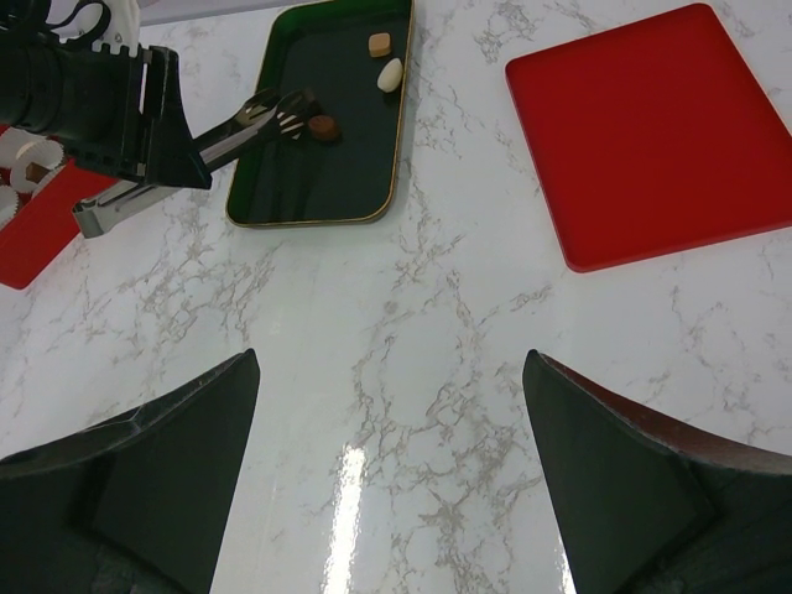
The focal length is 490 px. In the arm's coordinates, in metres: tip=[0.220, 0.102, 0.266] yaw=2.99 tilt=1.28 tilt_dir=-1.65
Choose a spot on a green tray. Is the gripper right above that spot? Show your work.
Green tray: pixel (290, 182)
Spot straight below the gripper: (476, 449)
Offset right in the image ≈ -0.177 m
Offset up in the image ≈ 0.282 m
Image right, in the arm's axes = (cos(yaw), sin(yaw)) = (cos(2.99), sin(2.99)) = (-0.989, 0.151)
Image up, in the arm's axes = (-sin(yaw), cos(yaw)) = (-0.151, -0.989)
Move = offset right × image right + offset up × image up = -0.177 × (-0.989, 0.151) + 0.282 × (-0.151, -0.989) = (0.132, -0.306) m
New position = tip + move = (0.220, 0.102) + (0.132, -0.306) = (0.352, -0.204) m
Length of the move = √(0.132² + (-0.306)²) = 0.333 m
Lined up (within 0.02 m)? 0.333 ≥ 0.02, so no
